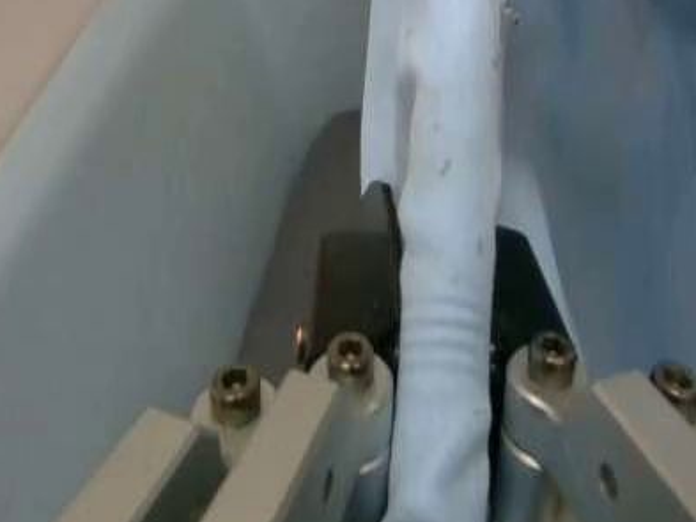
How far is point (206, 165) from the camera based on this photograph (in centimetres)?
91.0

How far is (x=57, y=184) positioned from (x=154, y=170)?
5.89 inches

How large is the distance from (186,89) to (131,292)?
0.26m

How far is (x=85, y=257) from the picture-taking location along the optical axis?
28.39 inches

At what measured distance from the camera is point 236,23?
0.98 metres

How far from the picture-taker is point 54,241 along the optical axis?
2.256ft

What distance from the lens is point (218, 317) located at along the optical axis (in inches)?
36.13

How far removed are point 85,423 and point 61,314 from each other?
10.5cm

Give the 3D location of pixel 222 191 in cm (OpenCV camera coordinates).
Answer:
(-20.5, -8.5, 93.9)

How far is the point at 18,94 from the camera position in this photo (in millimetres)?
693

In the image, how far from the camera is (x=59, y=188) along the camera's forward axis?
697mm

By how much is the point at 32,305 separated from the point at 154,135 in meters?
0.25

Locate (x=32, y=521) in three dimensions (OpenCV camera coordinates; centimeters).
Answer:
(-34.6, 21.4, 64.1)

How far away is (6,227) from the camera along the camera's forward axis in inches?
25.97

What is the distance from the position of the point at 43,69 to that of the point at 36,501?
392 mm

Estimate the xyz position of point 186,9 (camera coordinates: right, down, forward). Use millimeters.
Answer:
(-251, -295, 886)

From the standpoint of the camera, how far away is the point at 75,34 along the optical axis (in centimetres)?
76.6

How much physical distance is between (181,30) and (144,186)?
0.20 meters
